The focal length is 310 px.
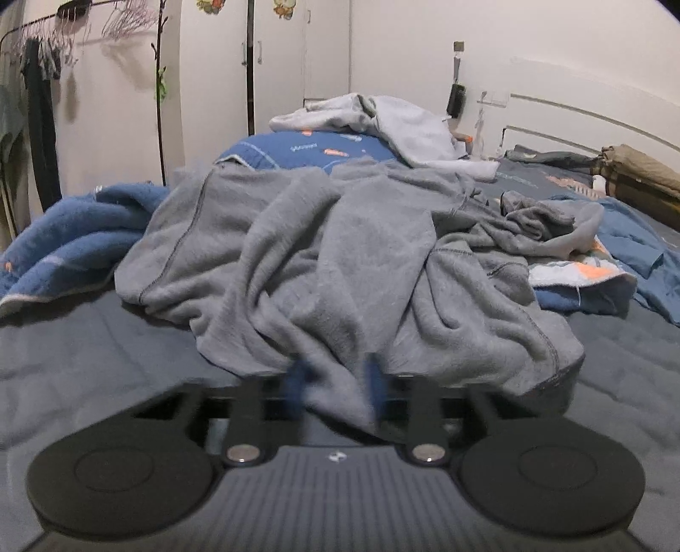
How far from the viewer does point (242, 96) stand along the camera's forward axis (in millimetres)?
1438

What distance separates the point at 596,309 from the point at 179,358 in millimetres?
328

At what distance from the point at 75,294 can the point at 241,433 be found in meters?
0.282

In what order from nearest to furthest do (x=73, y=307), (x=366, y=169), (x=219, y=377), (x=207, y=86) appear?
(x=219, y=377) → (x=73, y=307) → (x=366, y=169) → (x=207, y=86)

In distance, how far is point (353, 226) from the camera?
19.9 centimetres

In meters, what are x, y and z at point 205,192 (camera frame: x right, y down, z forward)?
(-0.097, -0.070, 0.215)

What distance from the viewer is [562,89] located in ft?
2.999

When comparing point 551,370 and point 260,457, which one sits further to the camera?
point 551,370

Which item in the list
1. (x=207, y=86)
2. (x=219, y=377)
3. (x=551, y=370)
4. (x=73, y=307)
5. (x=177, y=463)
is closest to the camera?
(x=177, y=463)

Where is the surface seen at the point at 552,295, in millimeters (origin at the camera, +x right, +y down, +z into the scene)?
(174, 7, 211)

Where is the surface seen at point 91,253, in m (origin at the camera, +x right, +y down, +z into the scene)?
(-0.210, -0.028, 0.212)

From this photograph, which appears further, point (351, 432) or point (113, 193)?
point (113, 193)

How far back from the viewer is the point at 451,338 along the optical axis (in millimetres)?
145

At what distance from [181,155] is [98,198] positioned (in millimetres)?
1467

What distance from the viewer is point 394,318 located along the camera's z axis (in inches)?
6.31

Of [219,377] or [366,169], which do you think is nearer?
[219,377]

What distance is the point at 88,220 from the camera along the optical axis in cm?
20.8

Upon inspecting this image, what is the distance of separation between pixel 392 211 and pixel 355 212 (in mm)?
35

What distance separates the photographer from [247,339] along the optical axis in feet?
0.567

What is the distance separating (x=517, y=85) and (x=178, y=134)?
1.691 m

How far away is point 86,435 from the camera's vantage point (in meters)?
0.048

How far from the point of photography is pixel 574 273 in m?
0.217
